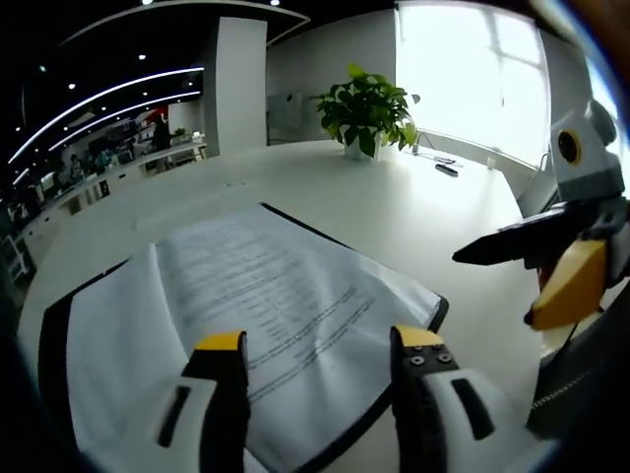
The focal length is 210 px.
nearer item, the printed page at x=266, y=295 vs the surface at x=390, y=193: The printed page at x=266, y=295.
extra depth of the surface at x=231, y=143 over the surface at x=364, y=304: 2.234 m.
Euclidean distance the printed page at x=266, y=295 to the surface at x=331, y=131: 0.703 m.
